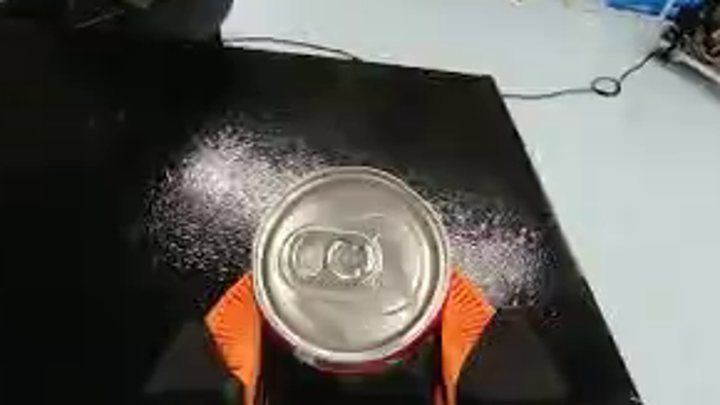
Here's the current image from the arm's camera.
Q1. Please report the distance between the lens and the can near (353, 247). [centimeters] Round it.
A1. 17

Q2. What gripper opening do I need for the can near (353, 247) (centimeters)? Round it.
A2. 6

